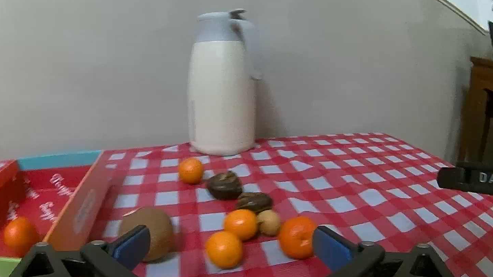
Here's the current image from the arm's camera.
The orange at [20, 235] is fixed. To meet it, should the white thermos jug at [222, 84] go farther from the camera or closer to the camera? Reply with one of those two words.
Answer:
closer
Is the red tray at [87, 200] closer to the camera or farther from it than the white thermos jug at [222, 84]?
Answer:
closer
Is the white thermos jug at [222, 84] narrow enough to fit between gripper fingers that open to 3 inches?
Answer:
no
To be placed on the white thermos jug at [222, 84], does the orange at [20, 235] have to go down or up in the frame?
Answer:
up
Across the image, toward the white thermos jug at [222, 84], which way does the orange at [20, 235] need to go? Left or right?
Answer:
right
Toward which side of the frame must the white thermos jug at [222, 84] be moved to get to the red tray at [87, 200]? Say left or right.
Answer:
left
